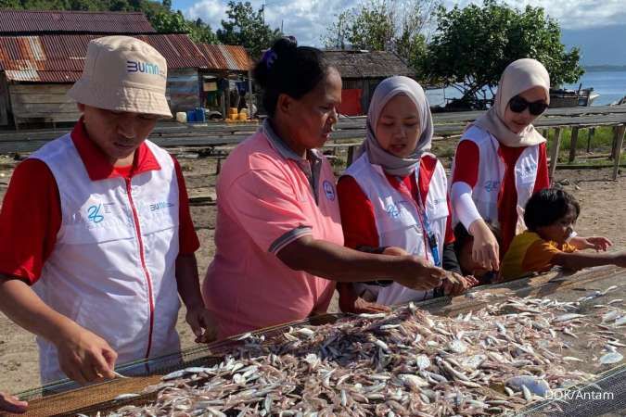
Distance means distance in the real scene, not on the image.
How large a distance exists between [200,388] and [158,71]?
3.42ft

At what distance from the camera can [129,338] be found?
200cm

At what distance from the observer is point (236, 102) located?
88.9 feet

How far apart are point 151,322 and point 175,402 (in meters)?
0.39

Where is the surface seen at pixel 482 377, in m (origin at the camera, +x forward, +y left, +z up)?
(1.92, -0.56, -0.56)

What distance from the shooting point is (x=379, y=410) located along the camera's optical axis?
5.59 feet

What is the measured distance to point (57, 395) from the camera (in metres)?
1.77

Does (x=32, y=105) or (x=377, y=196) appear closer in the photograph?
(x=377, y=196)

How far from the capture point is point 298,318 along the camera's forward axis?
89.3 inches

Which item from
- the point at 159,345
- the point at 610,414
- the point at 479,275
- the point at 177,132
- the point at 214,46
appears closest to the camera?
the point at 610,414

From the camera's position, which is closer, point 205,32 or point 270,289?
point 270,289

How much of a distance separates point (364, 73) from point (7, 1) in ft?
108

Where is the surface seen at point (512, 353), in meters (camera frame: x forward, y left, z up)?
(2.12, -0.73, -0.53)

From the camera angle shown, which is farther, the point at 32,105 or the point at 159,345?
the point at 32,105

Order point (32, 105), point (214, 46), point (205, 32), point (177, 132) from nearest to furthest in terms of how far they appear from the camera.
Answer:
point (177, 132) < point (32, 105) < point (214, 46) < point (205, 32)

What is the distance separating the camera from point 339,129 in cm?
1200

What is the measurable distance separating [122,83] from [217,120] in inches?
793

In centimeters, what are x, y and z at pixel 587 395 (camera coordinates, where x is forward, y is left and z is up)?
(182, -86, -59)

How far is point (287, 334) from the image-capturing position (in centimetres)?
210

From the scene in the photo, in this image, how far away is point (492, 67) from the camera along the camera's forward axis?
30406mm

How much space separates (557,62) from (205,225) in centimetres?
2875

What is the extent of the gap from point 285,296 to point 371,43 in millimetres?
39678

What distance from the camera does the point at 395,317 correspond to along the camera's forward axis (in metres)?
2.21
